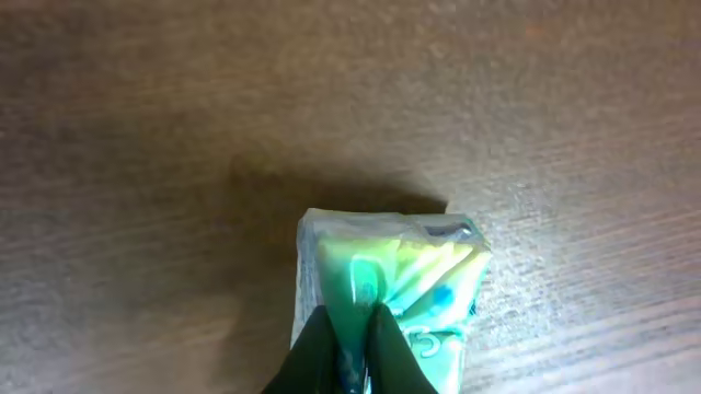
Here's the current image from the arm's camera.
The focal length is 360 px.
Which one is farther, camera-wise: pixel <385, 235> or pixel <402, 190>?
pixel <402, 190>

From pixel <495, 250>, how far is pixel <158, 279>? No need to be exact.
about 11 cm

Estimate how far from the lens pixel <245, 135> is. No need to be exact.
about 10 cm

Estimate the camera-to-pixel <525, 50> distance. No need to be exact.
about 11 cm

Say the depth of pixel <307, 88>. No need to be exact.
about 10 cm

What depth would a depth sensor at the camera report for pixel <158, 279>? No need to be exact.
about 10 cm

